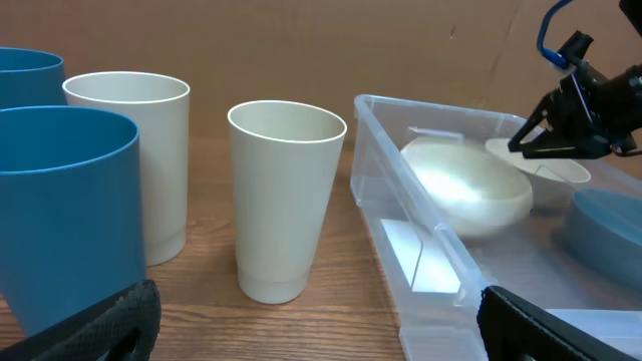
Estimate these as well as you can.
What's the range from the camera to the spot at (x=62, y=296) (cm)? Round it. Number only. 19
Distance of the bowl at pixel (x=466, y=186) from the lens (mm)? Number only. 448
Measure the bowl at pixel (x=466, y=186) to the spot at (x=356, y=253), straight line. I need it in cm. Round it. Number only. 19
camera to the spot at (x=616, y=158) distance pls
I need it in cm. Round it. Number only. 68
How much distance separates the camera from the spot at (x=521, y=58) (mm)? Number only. 578
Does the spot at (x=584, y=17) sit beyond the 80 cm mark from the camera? No.
